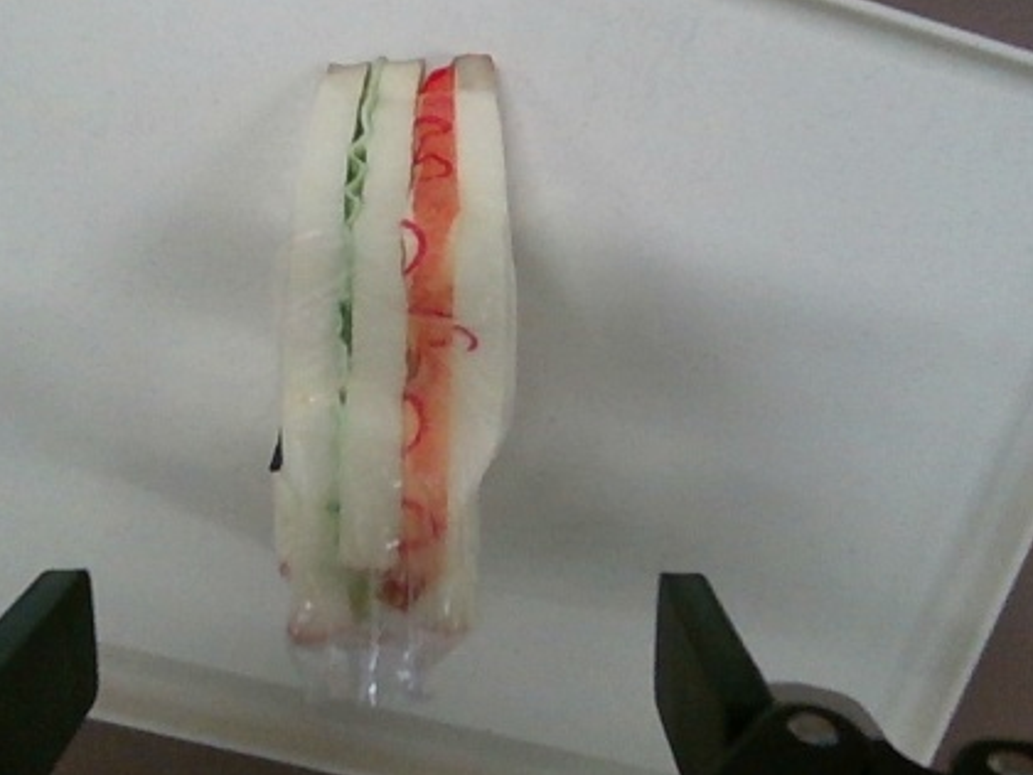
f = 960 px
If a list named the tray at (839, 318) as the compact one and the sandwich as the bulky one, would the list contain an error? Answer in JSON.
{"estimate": "yes"}

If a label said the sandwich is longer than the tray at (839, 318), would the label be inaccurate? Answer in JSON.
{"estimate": "yes"}

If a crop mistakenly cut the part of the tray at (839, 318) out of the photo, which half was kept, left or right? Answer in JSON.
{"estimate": "left"}

